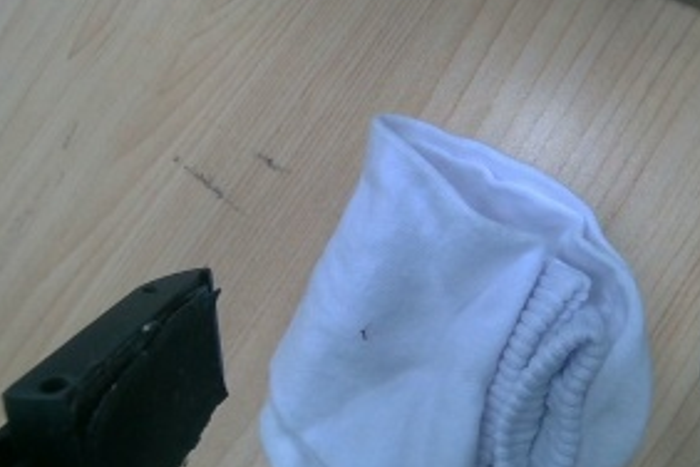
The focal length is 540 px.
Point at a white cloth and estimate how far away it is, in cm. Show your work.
Pixel: (457, 408)
Endpoints: (304, 298), (638, 439)
Span in pixels = √((638 − 304)² + (439 − 298)²) = 363 px
Real span ≈ 9.7 cm
Distance = focal length × real span ÷ span in pixels = 540 × 9.7 ÷ 363 = 14.4 cm
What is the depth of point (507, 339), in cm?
13.7
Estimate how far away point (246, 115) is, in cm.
20.6
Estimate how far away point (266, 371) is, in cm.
18.6
